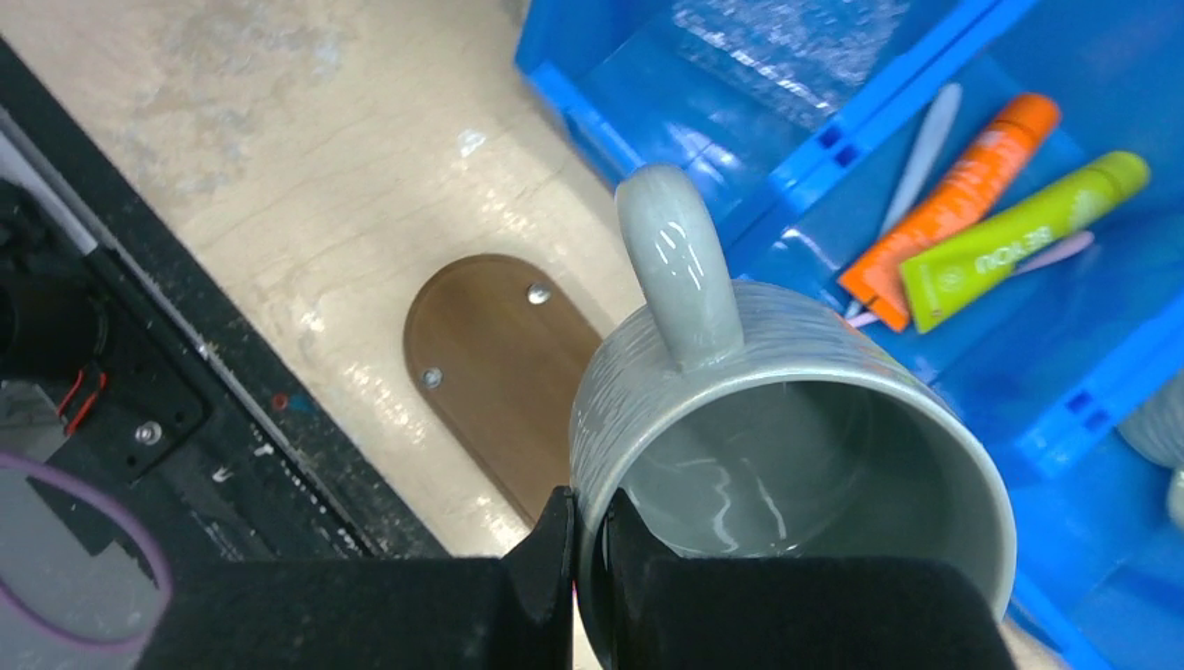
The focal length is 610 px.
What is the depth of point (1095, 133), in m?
0.34
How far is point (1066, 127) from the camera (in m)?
0.35
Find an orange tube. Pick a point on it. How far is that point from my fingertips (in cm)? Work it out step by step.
Where the fingertips would meet: pixel (593, 492), depth ≈ 14.6 cm
Orange tube: pixel (1008, 140), depth ≈ 33.3 cm
Ahead = object depth − fingertip depth = 33.3 − 14.6 = 18.7 cm
Right of the fingertips ≈ 22.8 cm
Down from the fingertips ≈ -14.8 cm
Straight-line distance = √(ahead² + right² + down²) = √(18.7² + 22.8² + (-14.8)²) = 33.0 cm
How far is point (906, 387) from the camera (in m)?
0.11
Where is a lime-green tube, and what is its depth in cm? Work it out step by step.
Position in the image: (951, 272)
Opposite edges: (909, 300), (1132, 153)
Size in the image = √((1132 − 909)² + (300 − 153)²) = 267 px
Physical size ≈ 14.9 cm
Distance from the camera = focal length × physical size / size in the image = 610 × 14.9 / 267 = 34.0 cm
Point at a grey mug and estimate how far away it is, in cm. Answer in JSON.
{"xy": [782, 450], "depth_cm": 18.2}
